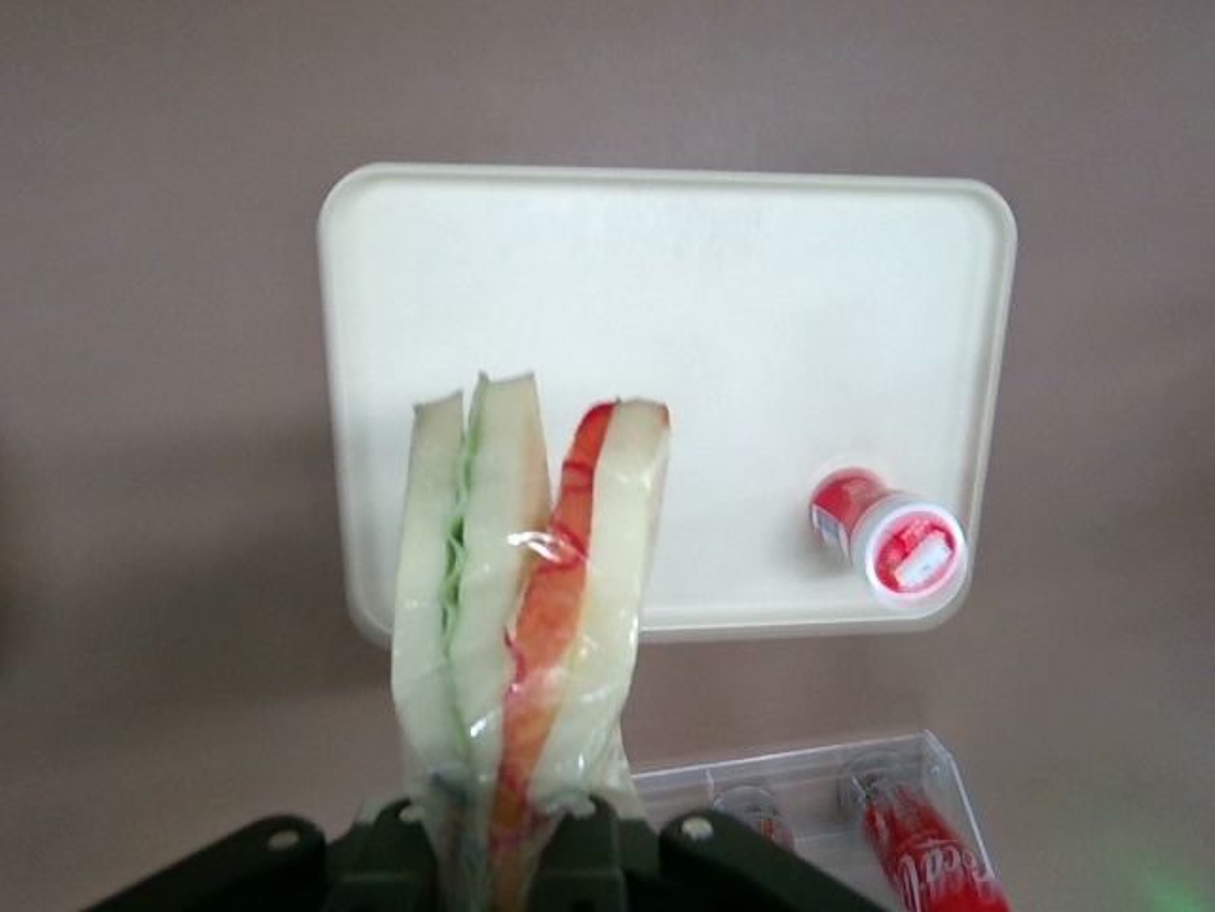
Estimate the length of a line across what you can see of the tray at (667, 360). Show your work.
Actual size ≈ 27.4 cm
Edges: (668, 171), (668, 639)
Size in the image = 639 − 171 = 468 px
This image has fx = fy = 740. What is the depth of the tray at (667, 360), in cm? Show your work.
Depth = focal length × actual size ÷ size in the image = 740 × 27.4 ÷ 468 = 43.3 cm
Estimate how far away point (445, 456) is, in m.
0.164
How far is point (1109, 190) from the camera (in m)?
0.420
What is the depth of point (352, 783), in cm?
46.6
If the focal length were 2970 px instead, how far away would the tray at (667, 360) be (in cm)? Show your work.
Depth = focal length × actual size ÷ size in the image = 2970 × 27.4 ÷ 468 = 173.9 cm
